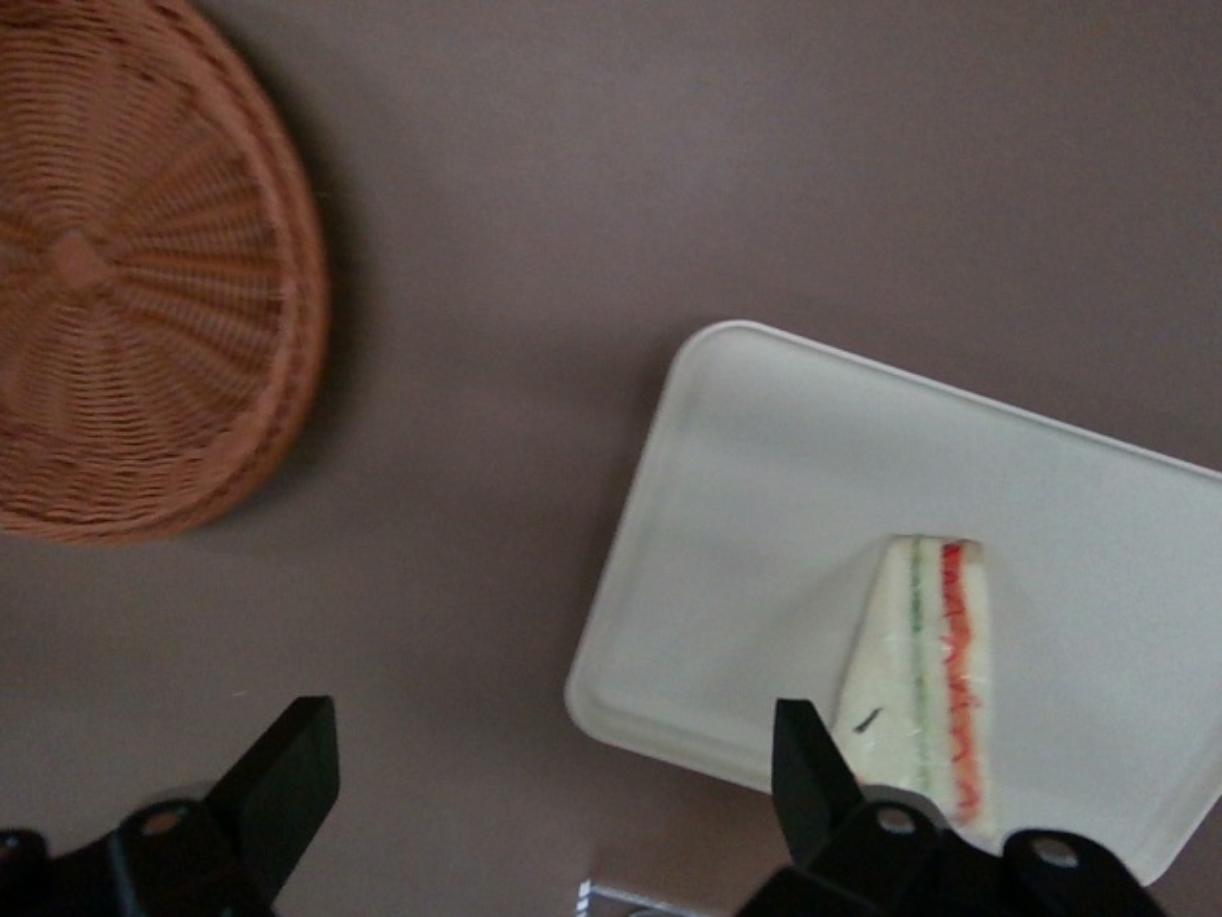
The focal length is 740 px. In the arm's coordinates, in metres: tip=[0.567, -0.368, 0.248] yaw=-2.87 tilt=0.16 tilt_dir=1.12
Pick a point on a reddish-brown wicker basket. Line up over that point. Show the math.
Reddish-brown wicker basket: at (134, 268)
Spot straight below the gripper: (637, 437)
Offset right in the picture ≈ -0.261 m
Offset up in the picture ≈ 0.091 m
Picture right, in the arm's axes = (cos(yaw), sin(yaw)) = (cos(-2.87), sin(-2.87)) = (-0.963, -0.268)
Picture up, in the arm's axes = (-sin(yaw), cos(yaw)) = (0.268, -0.963)
Move = offset right × picture right + offset up × picture up = -0.261 × (-0.963, -0.268) + 0.091 × (0.268, -0.963) = (0.276, -0.018) m
New position = tip + move = (0.567, -0.368) + (0.276, -0.018) = (0.843, -0.386) m
Distance to move = √(0.276² + (-0.018)²) = 0.277 m
Lined up already (within 0.02 m)? 0.277 ≥ 0.02, so no
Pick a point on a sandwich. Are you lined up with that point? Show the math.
Sandwich: at (927, 669)
Spot straight below the gripper: (637, 437)
Offset right in the picture ≈ 0.151 m
Offset up in the picture ≈ -0.110 m
Picture right, in the arm's axes = (cos(yaw), sin(yaw)) = (cos(-2.87), sin(-2.87)) = (-0.963, -0.268)
Picture up, in the arm's axes = (-sin(yaw), cos(yaw)) = (0.268, -0.963)
Move = offset right × picture right + offset up × picture up = 0.151 × (-0.963, -0.268) + (-0.110) × (0.268, -0.963) = (-0.175, 0.065) m
New position = tip + move = (0.567, -0.368) + (-0.175, 0.065) = (0.392, -0.303) m
Distance to move = √((-0.175)² + 0.065²) = 0.187 m
Lined up (within 0.02 m)? 0.187 ≥ 0.02, so no
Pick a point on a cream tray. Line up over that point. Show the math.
Cream tray: at (764, 518)
Spot straight below the gripper: (637, 437)
Offset right in the picture ≈ 0.070 m
Offset up in the picture ≈ -0.044 m
Picture right, in the arm's axes = (cos(yaw), sin(yaw)) = (cos(-2.87), sin(-2.87)) = (-0.963, -0.268)
Picture up, in the arm's axes = (-sin(yaw), cos(yaw)) = (0.268, -0.963)
Move = offset right × picture right + offset up × picture up = 0.070 × (-0.963, -0.268) + (-0.044) × (0.268, -0.963) = (-0.079, 0.024) m
New position = tip + move = (0.567, -0.368) + (-0.079, 0.024) = (0.488, -0.344) m
Distance to move = √((-0.079)² + 0.024²) = 0.083 m
Lined up already (within 0.02 m)? 0.083 ≥ 0.02, so no
